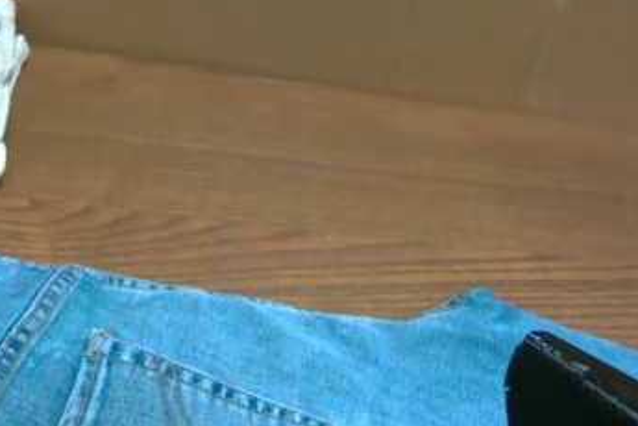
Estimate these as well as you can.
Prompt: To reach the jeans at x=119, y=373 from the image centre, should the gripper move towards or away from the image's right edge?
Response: away from

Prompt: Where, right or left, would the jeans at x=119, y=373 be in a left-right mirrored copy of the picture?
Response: right

